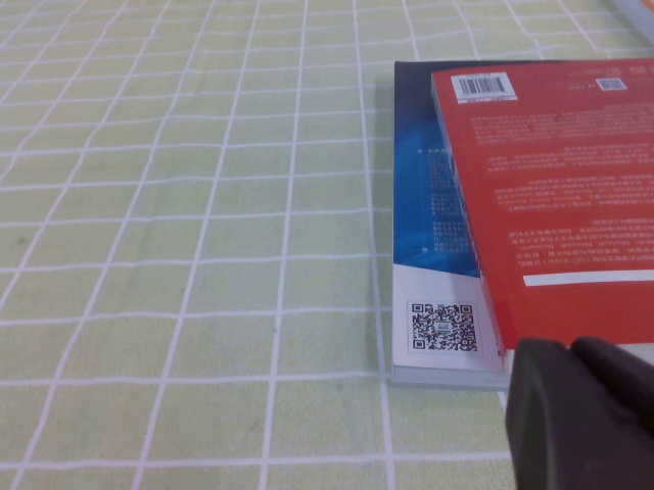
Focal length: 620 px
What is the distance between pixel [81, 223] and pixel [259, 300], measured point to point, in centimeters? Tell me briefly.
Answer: The real-world distance between pixel [81, 223] and pixel [259, 300] is approximately 14.0 centimeters.
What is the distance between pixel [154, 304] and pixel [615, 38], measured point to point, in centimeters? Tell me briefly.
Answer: The real-world distance between pixel [154, 304] and pixel [615, 38] is approximately 40.3 centimeters.
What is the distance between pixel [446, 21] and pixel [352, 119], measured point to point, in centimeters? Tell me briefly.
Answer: The real-world distance between pixel [446, 21] and pixel [352, 119] is approximately 17.3 centimeters.
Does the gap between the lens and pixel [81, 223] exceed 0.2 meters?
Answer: yep
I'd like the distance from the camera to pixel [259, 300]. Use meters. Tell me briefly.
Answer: From the viewpoint of this photo, pixel [259, 300] is 0.318 meters away.
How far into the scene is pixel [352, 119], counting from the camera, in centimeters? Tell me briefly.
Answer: Pixel [352, 119] has a depth from the camera of 44.2 centimeters.
